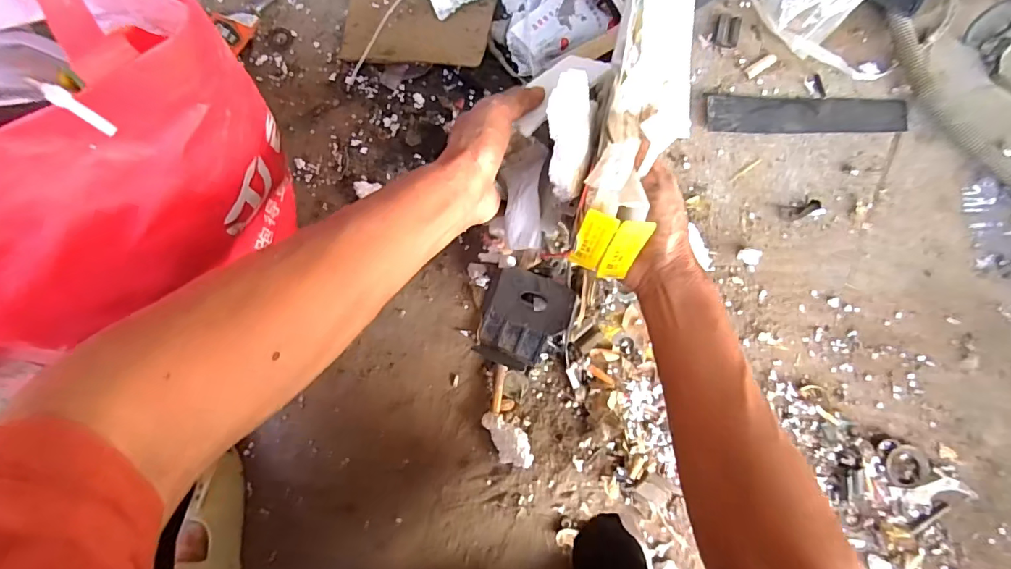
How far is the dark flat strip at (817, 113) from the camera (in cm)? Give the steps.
Edges: (704, 112), (907, 119)
Actual size ≈ 20.8 cm
Size in the image = √((907 − 704)² + (119 − 112)²) = 203 px
Focal length ≈ 490 px
Depth = focal length × actual size ÷ size in the image = 490 × 20.8 ÷ 203 = 50.2 cm
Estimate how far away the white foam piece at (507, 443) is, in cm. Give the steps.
Edges: (497, 414), (522, 468)
Actual size ≈ 5.9 cm
Size in the image = √((522 − 497)² + (468 − 414)²) = 60 px
Depth = focal length × actual size ÷ size in the image = 490 × 5.9 ÷ 60 = 48.2 cm
